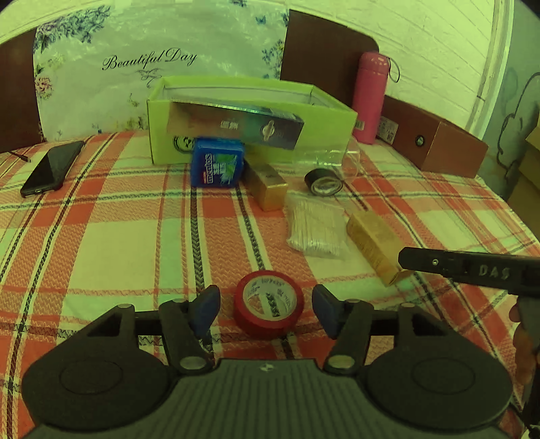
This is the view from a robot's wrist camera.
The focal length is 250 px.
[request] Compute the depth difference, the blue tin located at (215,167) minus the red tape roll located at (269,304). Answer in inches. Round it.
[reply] Relative to the red tape roll located at (269,304), the blue tin located at (215,167) is further back by 3 in.
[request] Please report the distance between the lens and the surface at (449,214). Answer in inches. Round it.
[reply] From where the picture was taken, the surface at (449,214) is about 13 in away.
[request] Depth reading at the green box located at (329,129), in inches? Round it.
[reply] In this image, the depth of the green box located at (329,129) is roughly 12 in.
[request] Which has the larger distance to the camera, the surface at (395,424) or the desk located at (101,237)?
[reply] As for the surface at (395,424) and the desk located at (101,237), the farther away is the desk located at (101,237).
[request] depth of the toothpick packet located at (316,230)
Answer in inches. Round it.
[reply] The distance from the camera to the toothpick packet located at (316,230) is 9 in.
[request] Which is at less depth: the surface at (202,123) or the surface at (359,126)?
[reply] From the camera's viewpoint, the closer of the surface at (202,123) and the surface at (359,126) is the surface at (202,123).
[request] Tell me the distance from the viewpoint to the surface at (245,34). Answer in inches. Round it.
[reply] The distance between the camera and the surface at (245,34) comes out to 13 in.
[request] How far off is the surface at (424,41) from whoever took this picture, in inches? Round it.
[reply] The surface at (424,41) appears at a camera distance of 16 in.
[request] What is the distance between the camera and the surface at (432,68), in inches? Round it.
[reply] From the lens, the surface at (432,68) is about 18 in away.
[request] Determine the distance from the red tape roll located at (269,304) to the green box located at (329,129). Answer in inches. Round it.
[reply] The 3D distance between the red tape roll located at (269,304) and the green box located at (329,129) comes to 10 in.
